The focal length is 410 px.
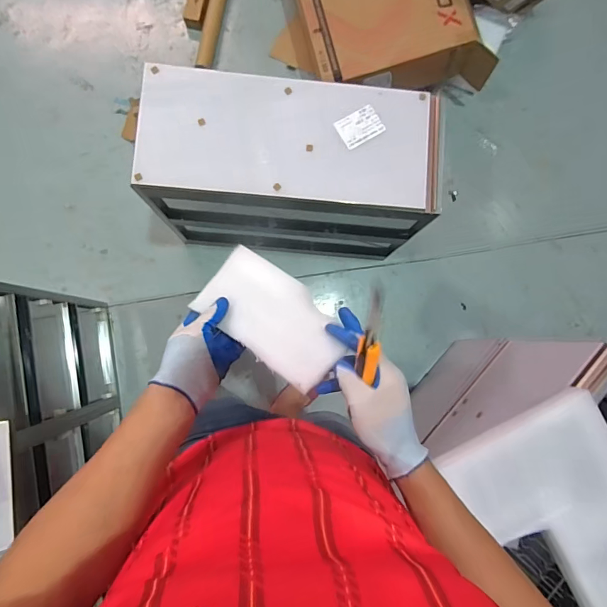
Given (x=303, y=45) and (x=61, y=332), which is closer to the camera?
(x=61, y=332)

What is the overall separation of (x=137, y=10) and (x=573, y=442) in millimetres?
1877

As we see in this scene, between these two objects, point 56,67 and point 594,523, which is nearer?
point 594,523

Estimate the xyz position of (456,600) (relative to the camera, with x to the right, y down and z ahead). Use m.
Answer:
(0.100, 0.194, 0.267)

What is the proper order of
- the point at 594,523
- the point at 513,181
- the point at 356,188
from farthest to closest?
the point at 513,181
the point at 356,188
the point at 594,523

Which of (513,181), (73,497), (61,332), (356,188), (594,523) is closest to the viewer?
(73,497)

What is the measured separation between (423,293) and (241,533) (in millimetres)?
1358

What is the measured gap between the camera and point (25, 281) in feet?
4.718

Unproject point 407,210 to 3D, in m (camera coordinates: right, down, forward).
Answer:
(0.252, -0.224, 0.989)

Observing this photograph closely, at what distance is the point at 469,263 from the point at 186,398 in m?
1.346

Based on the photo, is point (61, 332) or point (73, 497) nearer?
point (73, 497)

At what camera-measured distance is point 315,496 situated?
13.78 inches

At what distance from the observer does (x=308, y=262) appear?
4.952 ft

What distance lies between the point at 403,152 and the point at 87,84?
3.993 ft

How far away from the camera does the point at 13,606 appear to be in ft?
1.076

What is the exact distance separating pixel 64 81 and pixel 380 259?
130.7cm

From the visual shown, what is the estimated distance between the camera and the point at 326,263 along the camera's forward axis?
1.494m

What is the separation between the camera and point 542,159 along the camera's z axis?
65.06 inches

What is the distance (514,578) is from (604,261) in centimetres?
148.3

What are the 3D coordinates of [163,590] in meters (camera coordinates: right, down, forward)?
(-0.085, 0.175, 0.249)

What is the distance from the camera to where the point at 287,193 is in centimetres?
96.6

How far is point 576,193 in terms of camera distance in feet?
5.277

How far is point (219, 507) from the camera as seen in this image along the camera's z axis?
351mm
